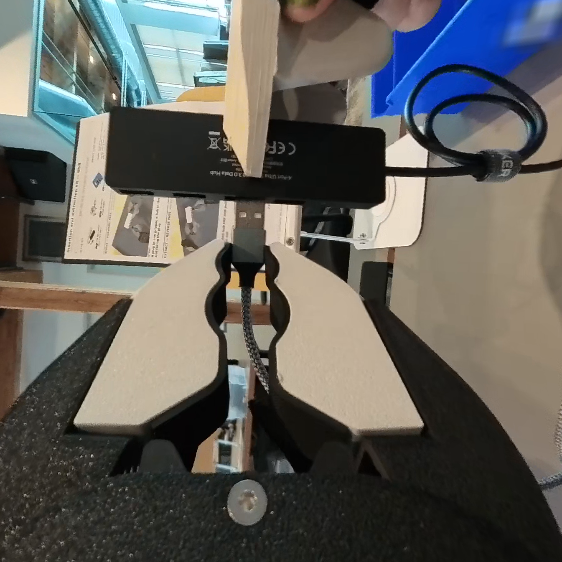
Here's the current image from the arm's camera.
Point <281, 29> has a depth from the camera of 11 cm.
Between point <522, 265> and point <86, 133>, the distance is 71 cm.
From the viewpoint of this photo, point <204, 396> is 7 cm away.
Point <525, 303> sits 32 cm from the camera.
Along the camera's viewing axis, point <86, 133> is 61 cm out.
